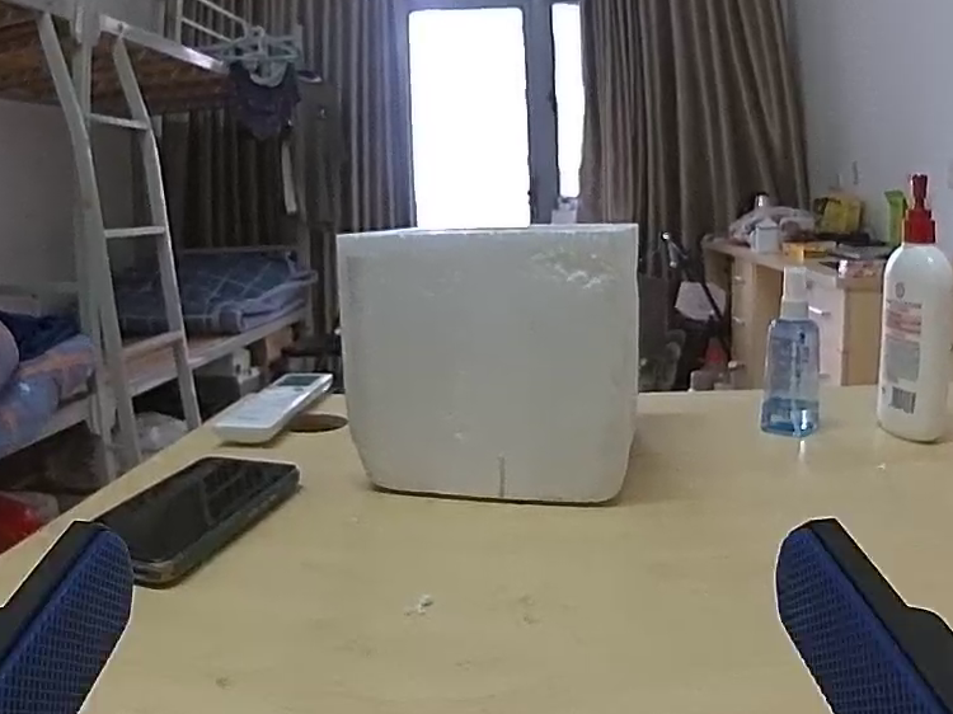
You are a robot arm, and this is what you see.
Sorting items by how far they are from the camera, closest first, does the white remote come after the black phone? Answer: yes
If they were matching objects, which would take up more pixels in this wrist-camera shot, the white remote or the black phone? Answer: the black phone
